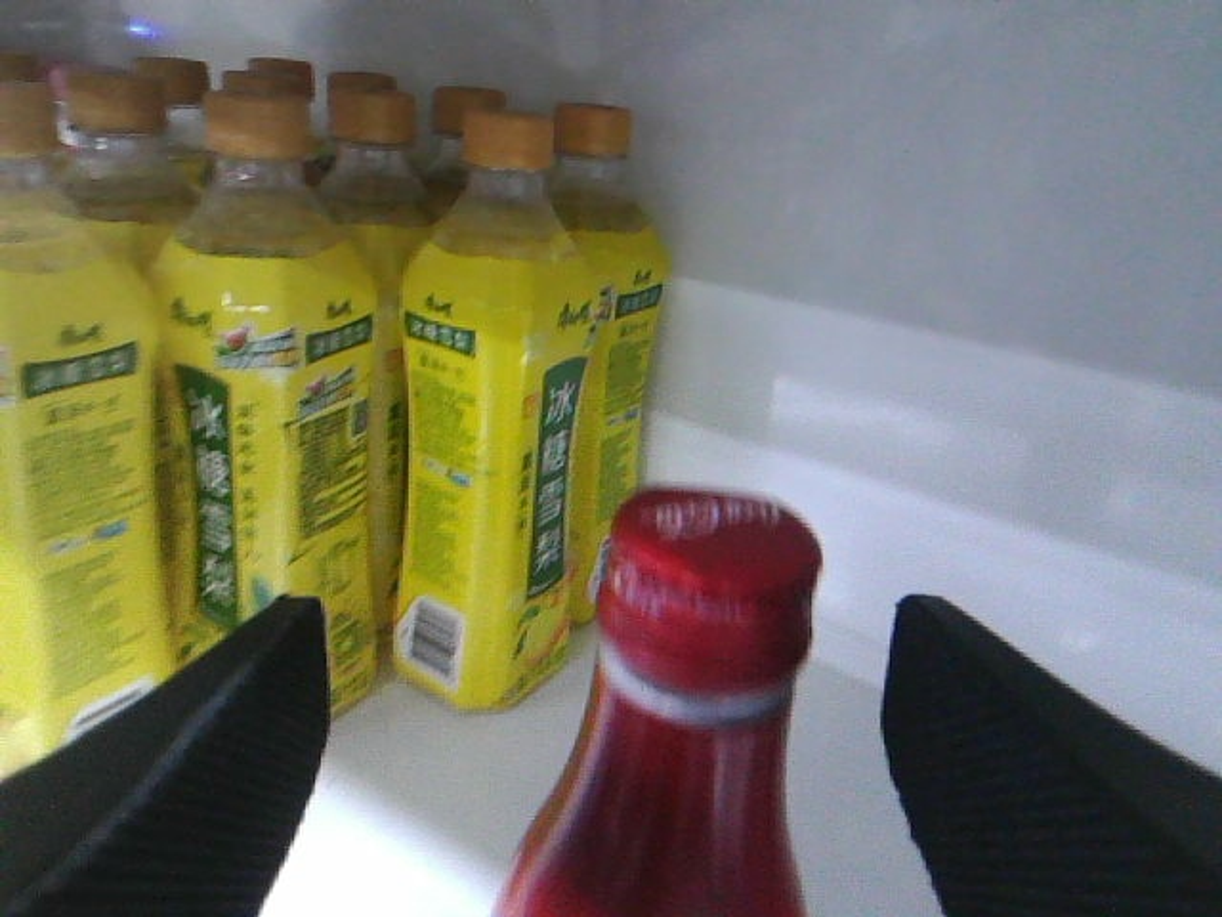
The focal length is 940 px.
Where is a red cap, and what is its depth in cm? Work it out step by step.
Location: (711, 577)
Endpoints: (603, 579), (810, 604)
Apparent size = sqrt((810 - 603)^2 + (604 - 579)^2) = 209 px
Actual size ≈ 2.6 cm
Depth = focal length * actual size / apparent size = 940 * 2.6 / 209 = 11.7 cm
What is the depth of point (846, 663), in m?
0.415
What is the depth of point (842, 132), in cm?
35.7
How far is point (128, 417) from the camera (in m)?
0.273
